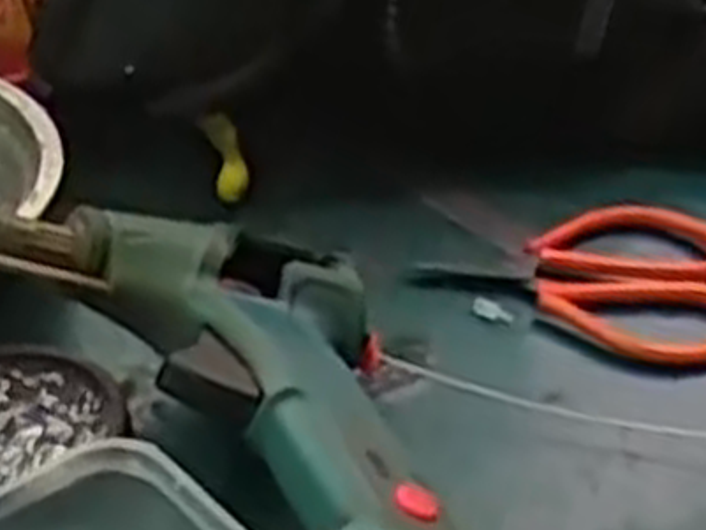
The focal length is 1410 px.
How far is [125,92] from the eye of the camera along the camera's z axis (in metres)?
0.506

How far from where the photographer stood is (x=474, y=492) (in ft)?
1.370

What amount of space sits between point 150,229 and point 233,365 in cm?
5.1

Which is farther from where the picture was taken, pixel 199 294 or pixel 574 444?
pixel 574 444

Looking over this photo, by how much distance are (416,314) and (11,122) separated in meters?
0.156

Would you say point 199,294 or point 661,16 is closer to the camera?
point 199,294

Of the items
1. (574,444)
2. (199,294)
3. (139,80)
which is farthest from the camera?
(139,80)

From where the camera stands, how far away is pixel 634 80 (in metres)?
0.536

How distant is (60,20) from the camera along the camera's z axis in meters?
0.498

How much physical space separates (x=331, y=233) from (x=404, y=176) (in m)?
0.036

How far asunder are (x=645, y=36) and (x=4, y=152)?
0.235 metres

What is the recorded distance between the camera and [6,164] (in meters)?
0.496

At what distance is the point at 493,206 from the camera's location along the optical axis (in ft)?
1.720

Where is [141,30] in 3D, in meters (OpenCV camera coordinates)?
(-0.073, -0.081, 0.497)

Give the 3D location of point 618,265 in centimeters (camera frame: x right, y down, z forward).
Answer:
(9.3, 0.0, 49.5)

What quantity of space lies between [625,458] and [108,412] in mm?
161

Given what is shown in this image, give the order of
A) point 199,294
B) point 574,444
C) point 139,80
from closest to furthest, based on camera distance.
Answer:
point 199,294
point 574,444
point 139,80

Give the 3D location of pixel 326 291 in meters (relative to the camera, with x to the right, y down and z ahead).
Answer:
(-0.008, 0.008, 0.425)

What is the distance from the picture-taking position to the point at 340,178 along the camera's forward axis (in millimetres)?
525

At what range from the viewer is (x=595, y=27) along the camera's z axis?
52.3 centimetres

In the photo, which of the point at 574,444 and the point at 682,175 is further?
the point at 682,175

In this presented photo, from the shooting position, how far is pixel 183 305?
0.398 m

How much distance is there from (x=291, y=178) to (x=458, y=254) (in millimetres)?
69
